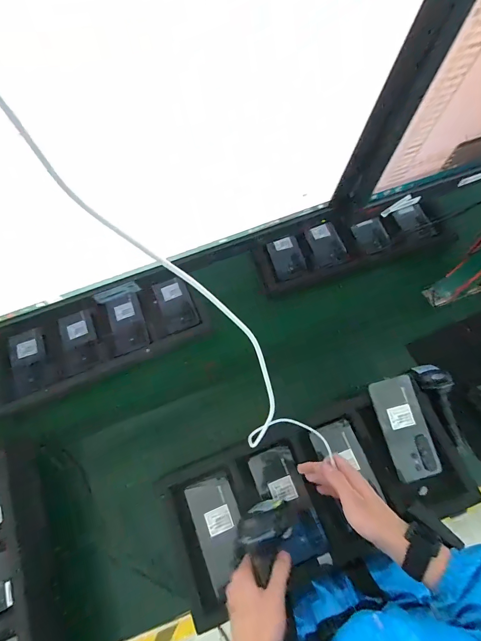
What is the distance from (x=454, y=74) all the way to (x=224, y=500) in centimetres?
60.1

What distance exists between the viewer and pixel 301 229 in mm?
823

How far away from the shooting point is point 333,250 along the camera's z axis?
2.722 feet

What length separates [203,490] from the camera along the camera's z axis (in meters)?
0.56

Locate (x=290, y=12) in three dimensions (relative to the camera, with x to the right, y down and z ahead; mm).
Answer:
(41, -253, 272)

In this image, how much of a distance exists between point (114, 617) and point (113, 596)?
1.15 inches

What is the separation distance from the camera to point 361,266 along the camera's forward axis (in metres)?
0.82

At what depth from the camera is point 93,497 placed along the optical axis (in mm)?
615

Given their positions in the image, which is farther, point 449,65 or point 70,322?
point 70,322

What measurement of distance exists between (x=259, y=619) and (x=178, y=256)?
42.8 cm

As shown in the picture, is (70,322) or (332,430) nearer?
(332,430)

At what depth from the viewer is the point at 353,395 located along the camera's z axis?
59.4cm

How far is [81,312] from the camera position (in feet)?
2.56

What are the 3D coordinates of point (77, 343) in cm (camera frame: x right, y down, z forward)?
(-37.8, 5.3, 76.5)

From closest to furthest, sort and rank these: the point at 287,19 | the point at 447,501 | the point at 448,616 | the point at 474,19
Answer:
the point at 474,19
the point at 287,19
the point at 448,616
the point at 447,501

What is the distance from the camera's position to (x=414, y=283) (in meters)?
0.80

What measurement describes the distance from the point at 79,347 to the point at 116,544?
40.9cm

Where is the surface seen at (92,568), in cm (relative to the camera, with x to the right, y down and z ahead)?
(-25.9, 43.3, 57.8)

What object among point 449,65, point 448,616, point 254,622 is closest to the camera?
point 449,65

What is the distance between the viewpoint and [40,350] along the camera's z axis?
0.76m

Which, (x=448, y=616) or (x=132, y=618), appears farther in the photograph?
(x=132, y=618)

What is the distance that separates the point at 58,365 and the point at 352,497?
66.6cm

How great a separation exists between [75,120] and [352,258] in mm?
679
